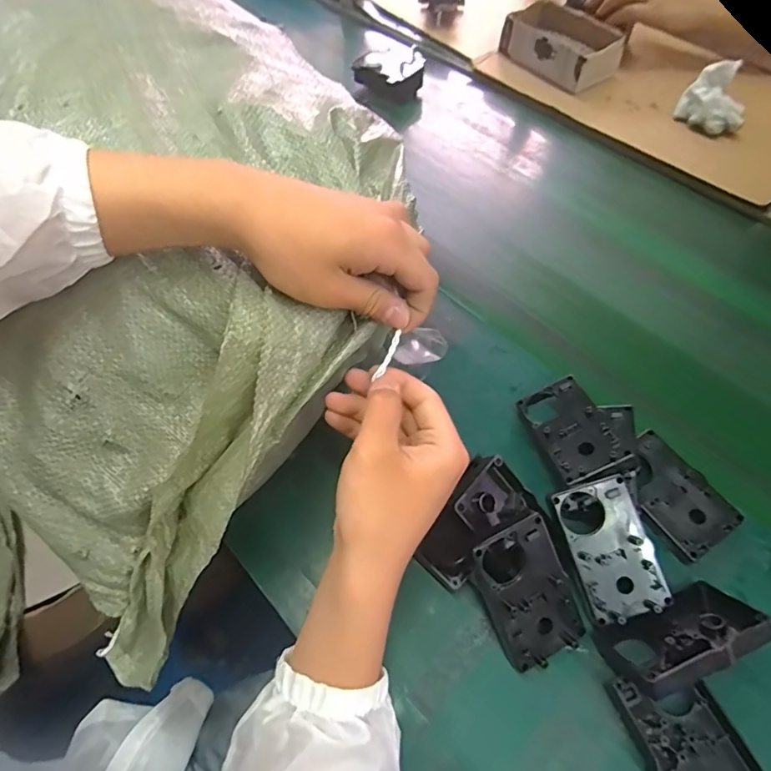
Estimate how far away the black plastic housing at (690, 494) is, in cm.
41.7
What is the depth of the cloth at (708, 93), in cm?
71.2
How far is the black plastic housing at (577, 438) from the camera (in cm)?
43.0
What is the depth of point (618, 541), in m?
0.369
